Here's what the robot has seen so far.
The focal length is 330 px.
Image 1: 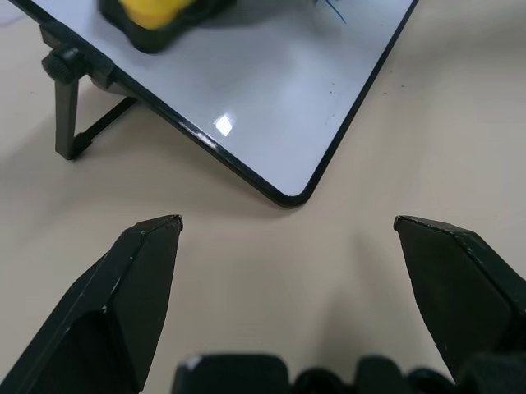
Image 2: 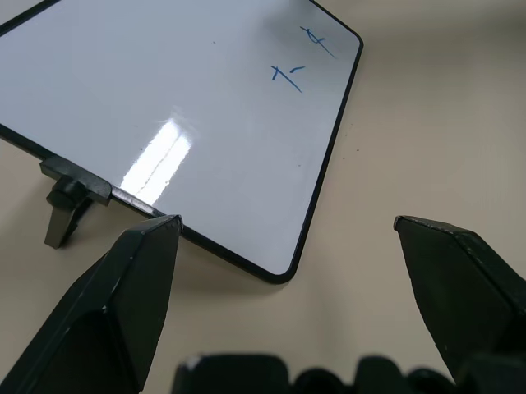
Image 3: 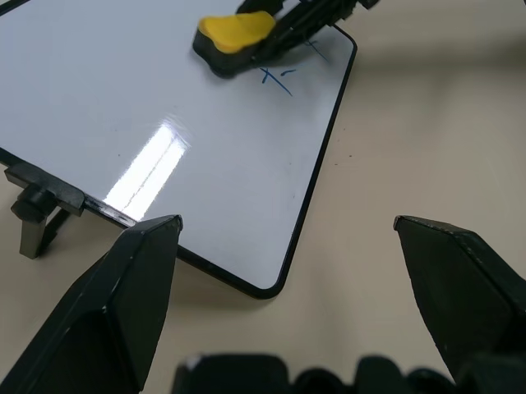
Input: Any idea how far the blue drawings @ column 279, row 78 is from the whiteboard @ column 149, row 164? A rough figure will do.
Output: About 13 centimetres
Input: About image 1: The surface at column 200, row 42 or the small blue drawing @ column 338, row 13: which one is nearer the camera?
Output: The surface at column 200, row 42
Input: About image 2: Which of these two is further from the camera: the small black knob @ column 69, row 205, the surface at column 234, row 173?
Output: The surface at column 234, row 173
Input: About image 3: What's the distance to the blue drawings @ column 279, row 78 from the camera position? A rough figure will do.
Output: About 24 centimetres
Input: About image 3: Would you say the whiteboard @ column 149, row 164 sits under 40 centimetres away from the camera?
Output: Yes
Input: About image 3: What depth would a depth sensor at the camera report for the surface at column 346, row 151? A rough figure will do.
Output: About 24 centimetres
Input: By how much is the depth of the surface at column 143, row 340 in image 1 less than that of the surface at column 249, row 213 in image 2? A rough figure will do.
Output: 11 centimetres
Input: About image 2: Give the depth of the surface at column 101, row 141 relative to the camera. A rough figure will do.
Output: About 16 centimetres
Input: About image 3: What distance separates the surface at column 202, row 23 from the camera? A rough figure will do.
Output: About 21 centimetres
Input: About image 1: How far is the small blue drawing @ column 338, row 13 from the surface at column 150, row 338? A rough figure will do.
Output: About 20 centimetres
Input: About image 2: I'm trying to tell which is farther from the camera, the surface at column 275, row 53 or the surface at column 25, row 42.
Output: The surface at column 275, row 53
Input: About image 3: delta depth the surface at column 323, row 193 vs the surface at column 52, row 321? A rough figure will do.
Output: About 16 centimetres
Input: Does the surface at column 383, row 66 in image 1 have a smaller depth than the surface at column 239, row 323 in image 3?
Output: No
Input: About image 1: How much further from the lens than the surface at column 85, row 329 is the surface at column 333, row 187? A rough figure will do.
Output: About 10 centimetres
